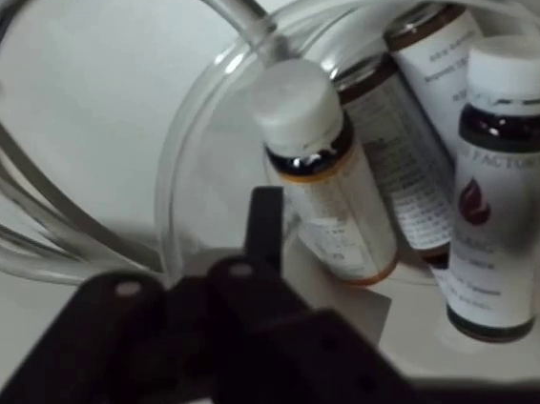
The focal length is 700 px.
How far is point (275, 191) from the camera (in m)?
0.16
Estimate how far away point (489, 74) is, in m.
0.16
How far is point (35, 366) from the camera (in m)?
0.10
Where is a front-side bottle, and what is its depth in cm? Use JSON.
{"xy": [515, 63], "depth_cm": 16.1}
